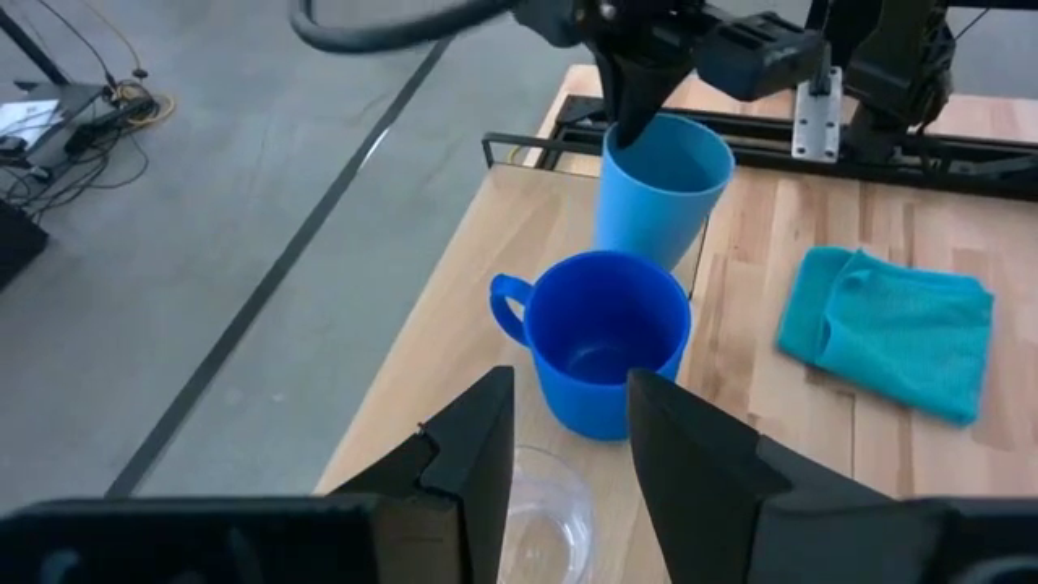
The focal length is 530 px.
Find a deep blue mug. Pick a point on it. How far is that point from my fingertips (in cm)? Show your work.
Where the fingertips would meet: at (572, 389), depth ≈ 11.0 cm
Deep blue mug: at (609, 339), depth ≈ 34.1 cm
Ahead = object depth - fingertip depth = 34.1 - 11.0 = 23.1 cm
Right of the fingertips ≈ 4.5 cm
Down from the fingertips ≈ 0.9 cm
Straight-line distance = √(ahead² + right² + down²) = √(23.1² + 4.5² + 0.9²) = 23.6 cm
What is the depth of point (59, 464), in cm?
150.4
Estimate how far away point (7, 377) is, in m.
1.725
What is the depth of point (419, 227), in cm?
185.3
